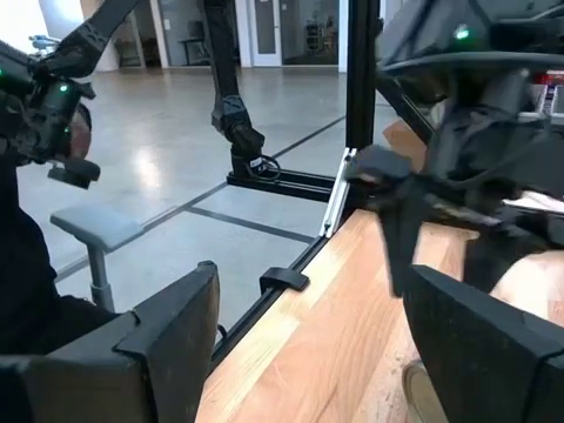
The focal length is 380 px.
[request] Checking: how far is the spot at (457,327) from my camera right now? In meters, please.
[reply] about 0.079 meters
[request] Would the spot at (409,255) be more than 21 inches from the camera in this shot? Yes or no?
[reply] no
